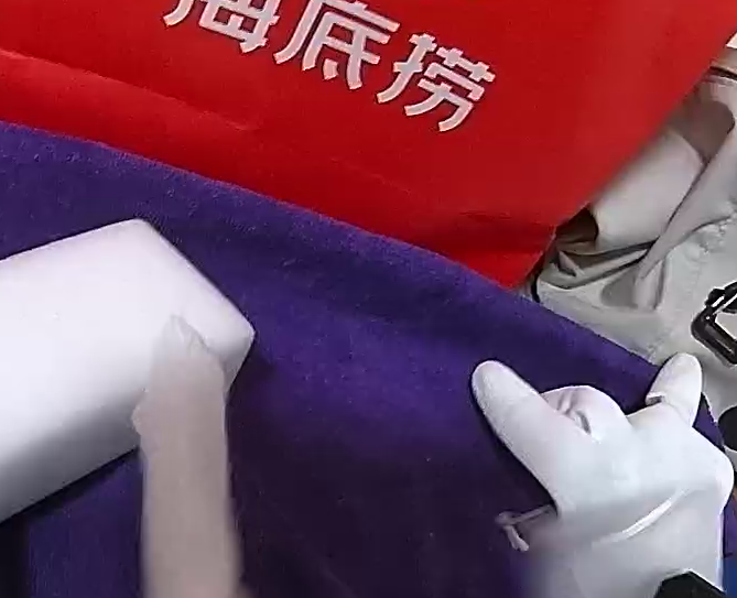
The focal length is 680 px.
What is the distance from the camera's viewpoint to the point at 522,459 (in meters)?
0.224

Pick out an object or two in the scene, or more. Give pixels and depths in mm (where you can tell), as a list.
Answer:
- white cotton wad [195,576]
- white glove [619,455]: 213 mm
- purple towel [366,411]: 220 mm
- white foam block [46,378]: 125 mm

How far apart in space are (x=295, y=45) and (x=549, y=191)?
10.1 centimetres

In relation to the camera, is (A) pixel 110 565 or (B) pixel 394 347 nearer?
(A) pixel 110 565

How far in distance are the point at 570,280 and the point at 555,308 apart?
0.017m

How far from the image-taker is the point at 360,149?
0.717ft

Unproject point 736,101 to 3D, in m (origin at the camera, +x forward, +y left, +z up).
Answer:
(0.249, -0.157, 0.091)

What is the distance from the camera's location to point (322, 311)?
23.1 cm

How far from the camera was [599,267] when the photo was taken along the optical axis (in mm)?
309

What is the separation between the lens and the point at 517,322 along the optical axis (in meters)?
0.253

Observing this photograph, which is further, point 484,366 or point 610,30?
point 484,366

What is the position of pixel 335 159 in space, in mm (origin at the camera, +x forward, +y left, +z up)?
(220, 9, 46)

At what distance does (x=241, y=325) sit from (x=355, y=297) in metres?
0.074

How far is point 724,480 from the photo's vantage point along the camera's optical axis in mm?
226

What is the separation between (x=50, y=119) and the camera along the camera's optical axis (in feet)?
0.653

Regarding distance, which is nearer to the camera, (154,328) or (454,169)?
(154,328)

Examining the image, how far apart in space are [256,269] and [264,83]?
0.060m

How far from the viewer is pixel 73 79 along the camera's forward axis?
0.192 meters
